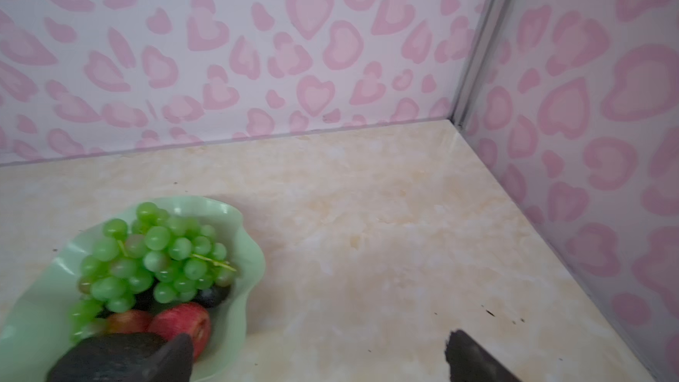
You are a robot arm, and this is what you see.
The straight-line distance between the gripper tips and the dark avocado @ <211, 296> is 205 millimetres.
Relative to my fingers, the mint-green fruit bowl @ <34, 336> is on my left.
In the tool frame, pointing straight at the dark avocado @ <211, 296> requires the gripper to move down.
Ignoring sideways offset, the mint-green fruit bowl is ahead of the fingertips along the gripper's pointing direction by 97 millimetres.
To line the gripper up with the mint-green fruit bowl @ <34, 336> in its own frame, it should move 254 millimetres to the left and 123 millimetres down.
